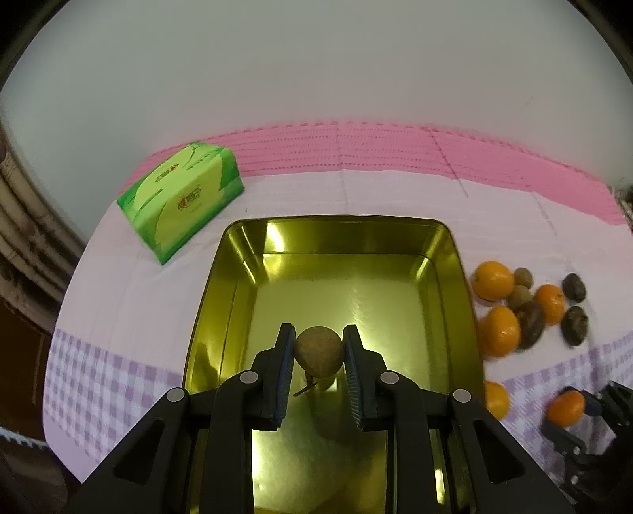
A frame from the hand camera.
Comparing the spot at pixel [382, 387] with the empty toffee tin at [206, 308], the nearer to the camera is the spot at pixel [382, 387].
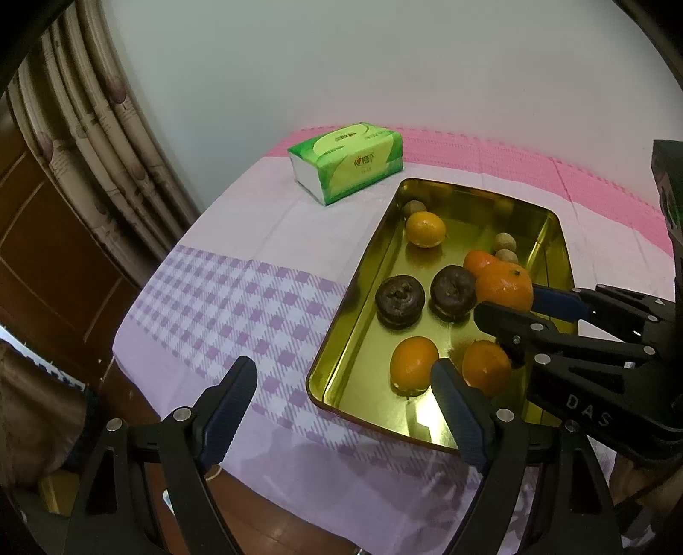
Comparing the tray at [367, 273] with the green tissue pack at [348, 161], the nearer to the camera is the tray.
